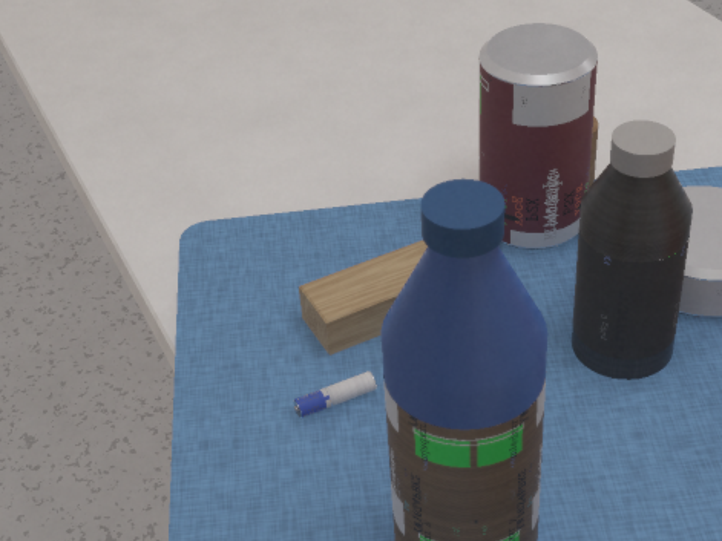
Measured in 3D, the distance from the bottle @ [465, 411] to the battery @ [334, 394] is 192 mm.
In camera coordinates, the spot at pixel [462, 138] has a depth of 834 mm.
From the lens, the battery @ [334, 394] is about 638 mm away.
Checking the can @ [537, 129] against the spot at pixel [272, 72], the one with less depth is the can @ [537, 129].
Seen from the camera, the bottle @ [465, 411] lies at a depth of 454 mm.
The distance from the spot at pixel [555, 471] to the spot at pixel [462, 138] is 303 mm.
The distance from the camera to the spot at pixel [491, 68] is 669 mm.
In this image, the depth of the spot at pixel [488, 170] is roughly 712 mm.
